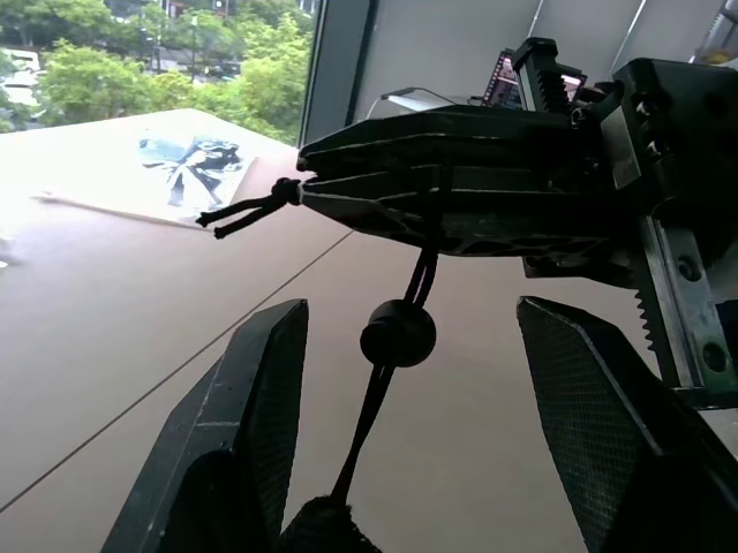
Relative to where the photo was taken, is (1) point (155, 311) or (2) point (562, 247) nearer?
(2) point (562, 247)

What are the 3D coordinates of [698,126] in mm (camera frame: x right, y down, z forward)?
(76, -36, 104)

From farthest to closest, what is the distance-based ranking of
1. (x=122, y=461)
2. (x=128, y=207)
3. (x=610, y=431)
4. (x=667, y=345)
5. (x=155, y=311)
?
(x=128, y=207)
(x=155, y=311)
(x=122, y=461)
(x=667, y=345)
(x=610, y=431)

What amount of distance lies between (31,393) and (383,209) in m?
0.24

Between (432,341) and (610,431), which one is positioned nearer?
(610,431)

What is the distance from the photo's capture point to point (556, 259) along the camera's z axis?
13.6 cm

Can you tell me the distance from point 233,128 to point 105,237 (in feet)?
1.24

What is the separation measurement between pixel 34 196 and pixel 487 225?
42.6cm

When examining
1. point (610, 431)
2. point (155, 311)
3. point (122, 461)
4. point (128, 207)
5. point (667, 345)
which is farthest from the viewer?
point (128, 207)

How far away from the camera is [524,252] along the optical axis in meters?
0.13

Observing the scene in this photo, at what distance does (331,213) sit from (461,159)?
35 mm

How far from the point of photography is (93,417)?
9.35 inches

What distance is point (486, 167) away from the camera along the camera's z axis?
11.2 cm

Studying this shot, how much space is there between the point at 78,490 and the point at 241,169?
42.6 cm

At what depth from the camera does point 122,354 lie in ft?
0.90

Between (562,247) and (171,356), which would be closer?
(562,247)

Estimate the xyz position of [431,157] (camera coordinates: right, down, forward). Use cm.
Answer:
(1.5, -3.1, 11.2)

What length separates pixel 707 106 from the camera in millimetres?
105

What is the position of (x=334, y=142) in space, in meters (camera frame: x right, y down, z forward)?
(-0.009, -0.035, 0.114)

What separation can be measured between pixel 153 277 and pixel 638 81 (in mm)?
327

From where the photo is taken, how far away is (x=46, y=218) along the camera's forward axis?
1.211ft

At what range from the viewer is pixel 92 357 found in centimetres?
26.8

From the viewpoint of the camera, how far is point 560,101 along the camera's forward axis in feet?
0.50
